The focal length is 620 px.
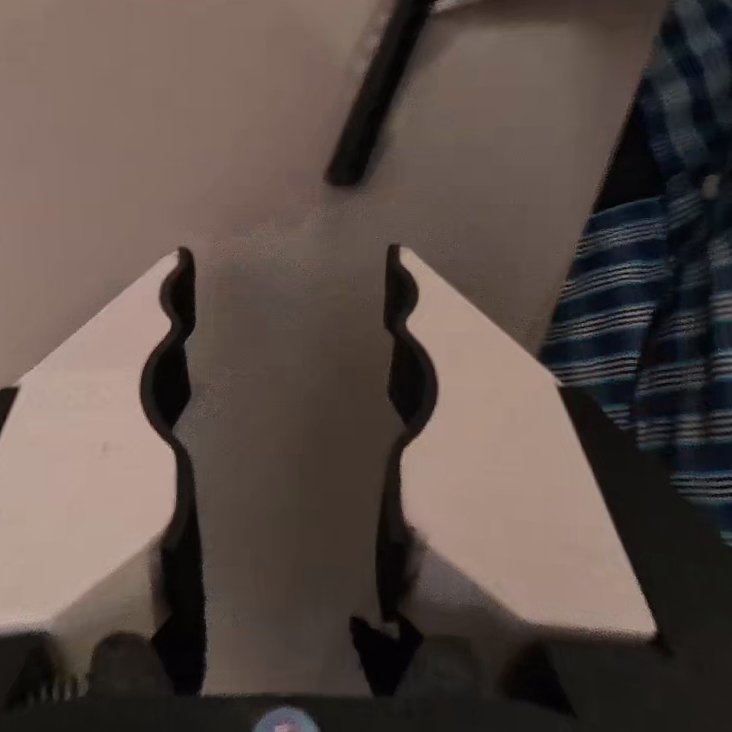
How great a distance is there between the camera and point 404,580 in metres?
0.07

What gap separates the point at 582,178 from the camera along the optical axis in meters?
0.23

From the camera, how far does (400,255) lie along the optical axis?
0.432 ft

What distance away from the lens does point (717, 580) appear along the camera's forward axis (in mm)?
73

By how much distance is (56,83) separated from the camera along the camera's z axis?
0.15 meters

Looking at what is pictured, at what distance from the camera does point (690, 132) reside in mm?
290
